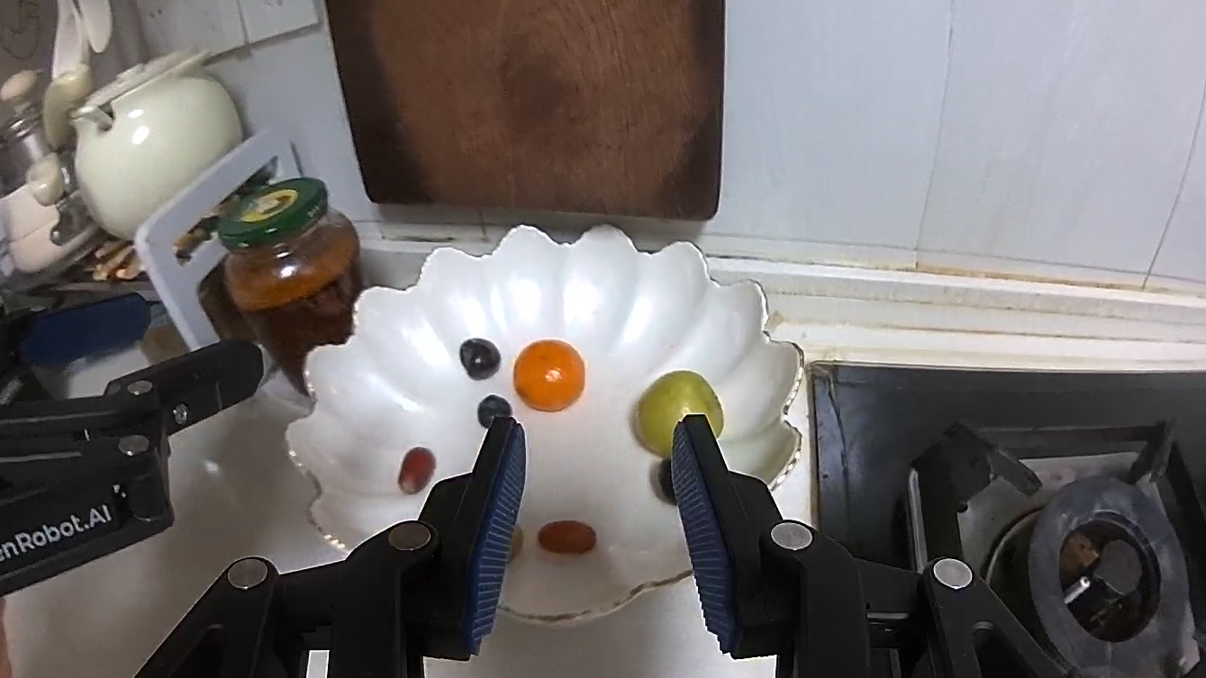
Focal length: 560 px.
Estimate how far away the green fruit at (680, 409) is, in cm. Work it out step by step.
Actual size: about 4.8 cm
Endpoints: (635, 427), (716, 395)
Size in pixels = sqrt((716 - 635)^2 + (427 - 395)^2) = 87 px
Depth = focal length * actual size / size in pixels = 560 * 4.8 / 87 = 30.9 cm
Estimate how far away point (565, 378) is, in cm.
33.1
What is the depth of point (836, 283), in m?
0.378
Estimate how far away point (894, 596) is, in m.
0.065
